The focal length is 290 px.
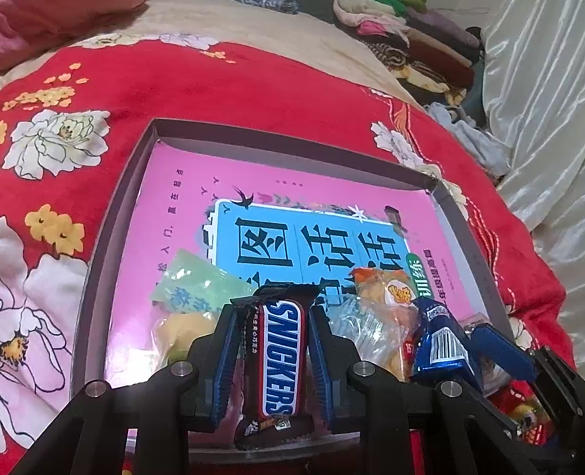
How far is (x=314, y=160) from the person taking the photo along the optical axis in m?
0.260

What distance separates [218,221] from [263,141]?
87 mm

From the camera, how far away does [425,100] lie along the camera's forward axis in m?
1.396

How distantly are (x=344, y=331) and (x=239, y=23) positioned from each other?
0.875 m

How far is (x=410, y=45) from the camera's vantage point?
1267 millimetres

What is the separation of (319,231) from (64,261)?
178 millimetres

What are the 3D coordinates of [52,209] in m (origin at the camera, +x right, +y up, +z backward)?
(-0.146, 0.018, -0.131)

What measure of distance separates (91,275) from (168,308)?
0.047 metres

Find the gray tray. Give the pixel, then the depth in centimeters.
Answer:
(94,275), 11.9 centimeters

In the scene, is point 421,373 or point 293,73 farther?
point 293,73

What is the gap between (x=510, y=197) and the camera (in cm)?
113.0

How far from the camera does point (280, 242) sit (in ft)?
0.665

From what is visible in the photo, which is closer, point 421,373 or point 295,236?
point 421,373

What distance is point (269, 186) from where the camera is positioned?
0.233 metres

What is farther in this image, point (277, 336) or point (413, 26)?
point (413, 26)

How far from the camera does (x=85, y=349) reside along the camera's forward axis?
0.325ft

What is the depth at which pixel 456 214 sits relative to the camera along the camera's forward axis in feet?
0.896

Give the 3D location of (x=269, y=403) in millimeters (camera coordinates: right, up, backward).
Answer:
(-8, -60, -93)
